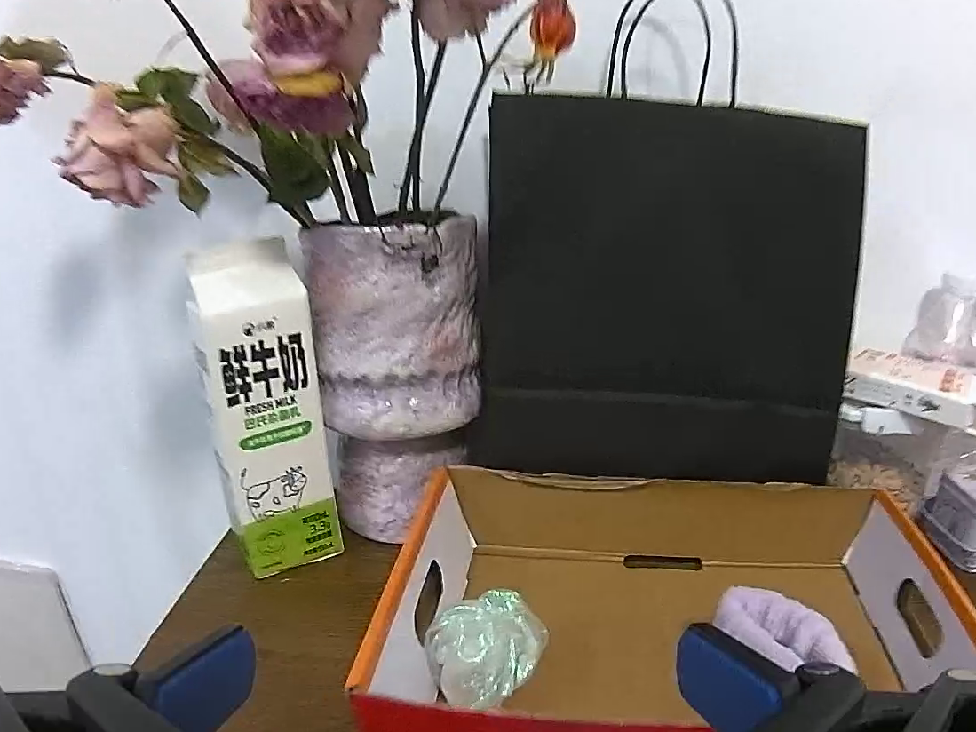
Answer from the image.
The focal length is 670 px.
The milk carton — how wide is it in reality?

About 73 millimeters

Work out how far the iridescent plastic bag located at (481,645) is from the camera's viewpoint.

About 333 millimeters

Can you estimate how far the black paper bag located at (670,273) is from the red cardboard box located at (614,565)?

About 212 millimeters

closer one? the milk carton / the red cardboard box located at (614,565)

The milk carton

